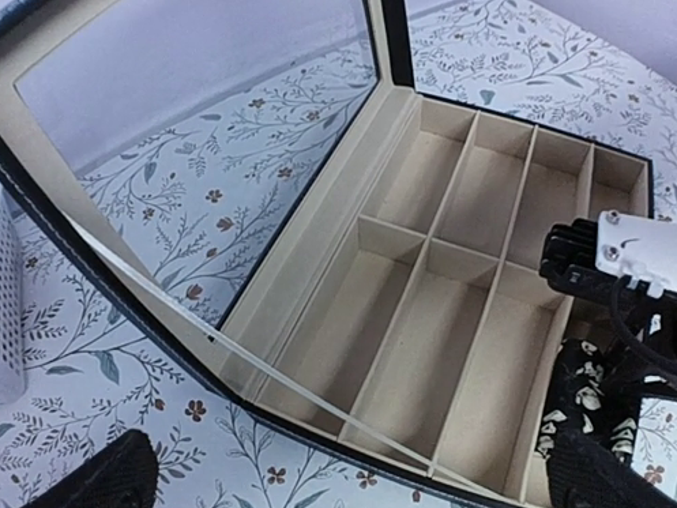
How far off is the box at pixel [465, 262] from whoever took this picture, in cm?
34.6
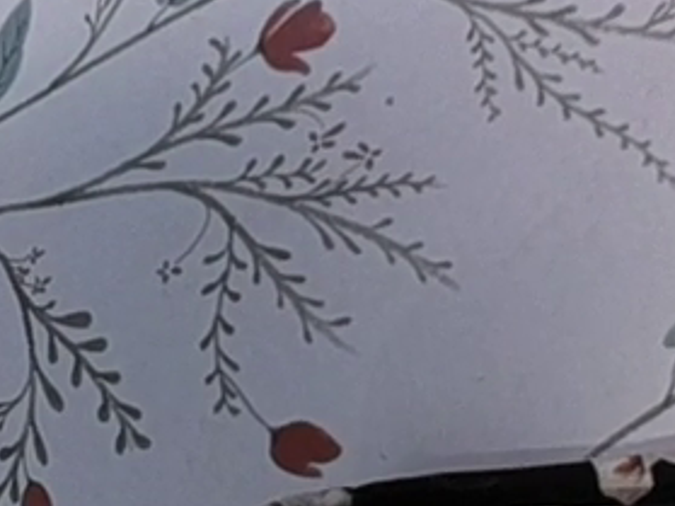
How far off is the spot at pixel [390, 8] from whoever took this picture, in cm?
14.4
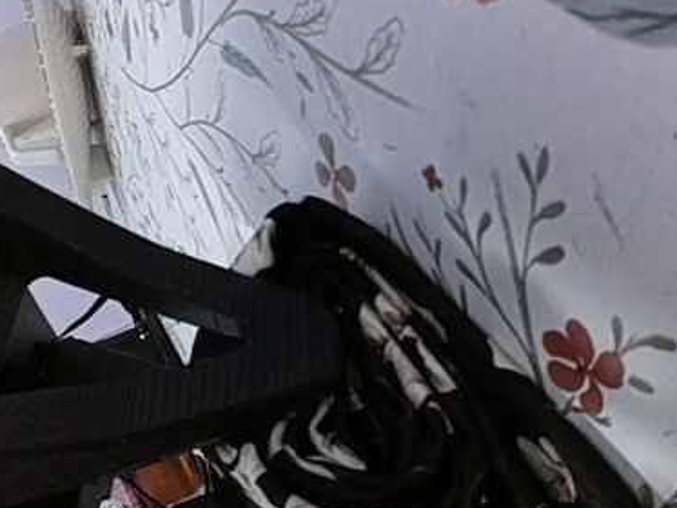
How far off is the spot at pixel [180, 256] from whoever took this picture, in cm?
10.0
